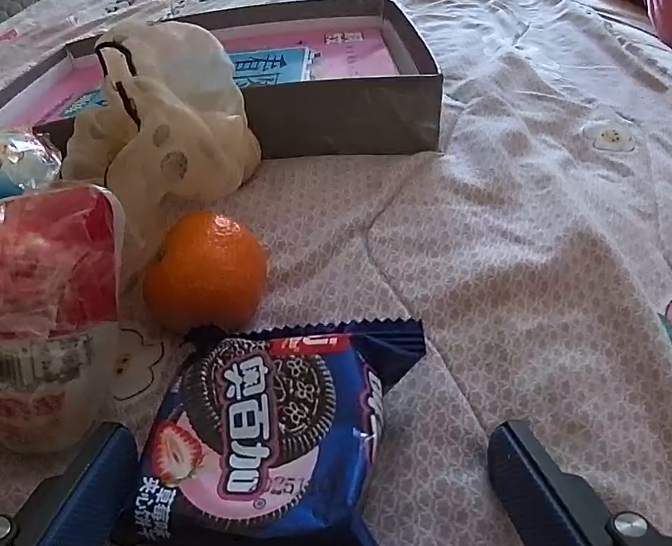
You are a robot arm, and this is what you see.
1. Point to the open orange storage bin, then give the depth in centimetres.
not in the image
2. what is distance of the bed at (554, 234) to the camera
roughly 16.0 cm
